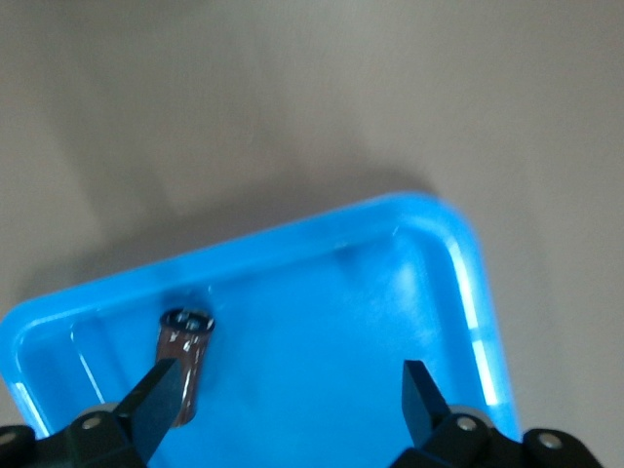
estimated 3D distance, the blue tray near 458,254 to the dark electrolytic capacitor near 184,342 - 14.7 centimeters
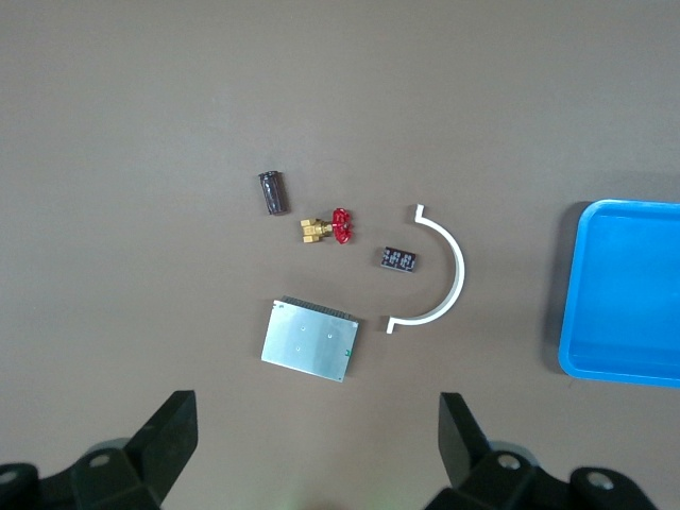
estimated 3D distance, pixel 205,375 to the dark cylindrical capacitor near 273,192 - 32.5 centimeters
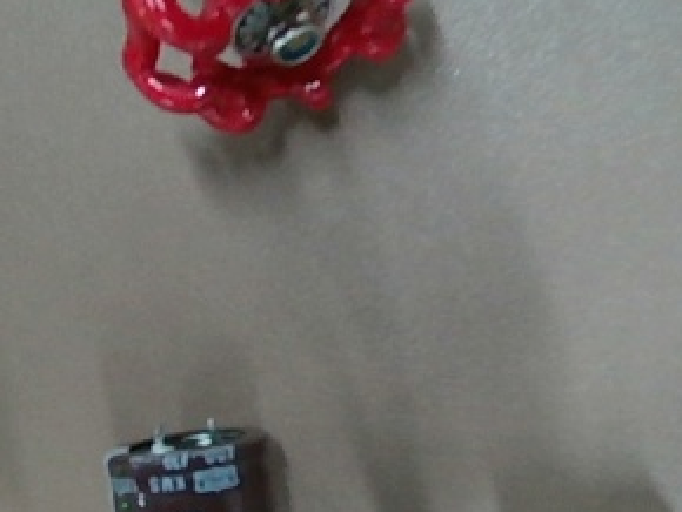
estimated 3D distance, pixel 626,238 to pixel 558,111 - 2.5 centimeters
